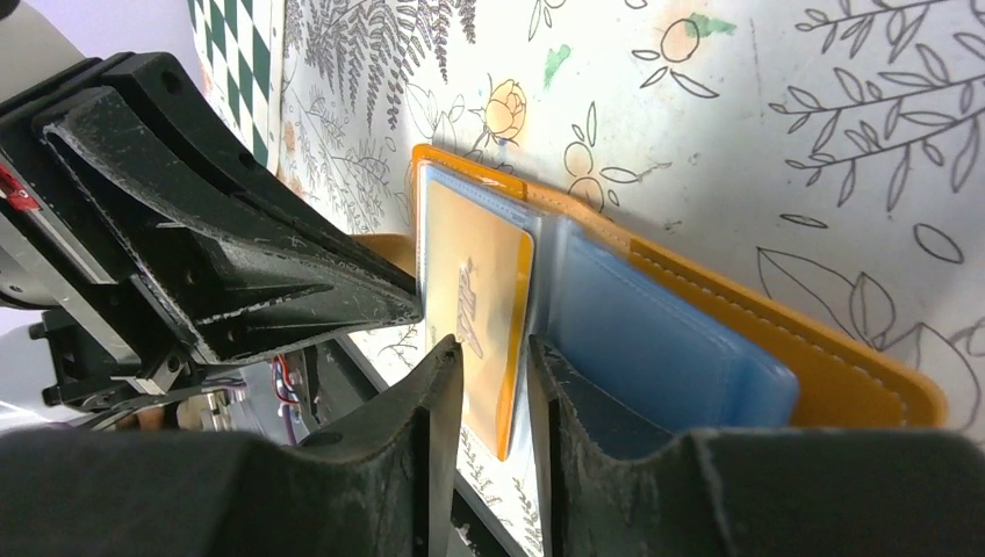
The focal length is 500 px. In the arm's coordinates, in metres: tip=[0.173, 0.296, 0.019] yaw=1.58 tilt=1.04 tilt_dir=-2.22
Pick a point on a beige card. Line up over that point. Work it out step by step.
Beige card: at (476, 290)
Going straight down, the gripper lands at: (500, 344)
Error right in the picture ≈ -0.012 m
Error up in the picture ≈ 0.014 m
Picture right, in the arm's axes = (cos(yaw), sin(yaw)) = (cos(1.58), sin(1.58)) = (-0.009, 1.000)
Picture up, in the arm's axes = (-sin(yaw), cos(yaw)) = (-1.000, -0.009)
Move = error right × picture right + error up × picture up = -0.012 × (-0.009, 1.000) + 0.014 × (-1.000, -0.009) = (-0.014, -0.012) m
New position = tip + move = (0.173, 0.296) + (-0.014, -0.012) = (0.159, 0.284) m
Distance to move = √((-0.014)² + (-0.012)²) = 0.018 m
Lined up already (within 0.02 m)? 0.018 < 0.02, so yes
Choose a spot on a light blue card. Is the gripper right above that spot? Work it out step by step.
Light blue card: at (662, 337)
Going straight down, the gripper lands at: (500, 344)
Error right in the picture ≈ 0.055 m
Error up in the picture ≈ 0.022 m
Picture right, in the arm's axes = (cos(yaw), sin(yaw)) = (cos(1.58), sin(1.58)) = (-0.009, 1.000)
Picture up, in the arm's axes = (-sin(yaw), cos(yaw)) = (-1.000, -0.009)
Move = error right × picture right + error up × picture up = 0.055 × (-0.009, 1.000) + 0.022 × (-1.000, -0.009) = (-0.022, 0.055) m
New position = tip + move = (0.173, 0.296) + (-0.022, 0.055) = (0.151, 0.351) m
Distance to move = √((-0.022)² + 0.055²) = 0.059 m
Lined up (within 0.02 m)? 0.059 ≥ 0.02, so no
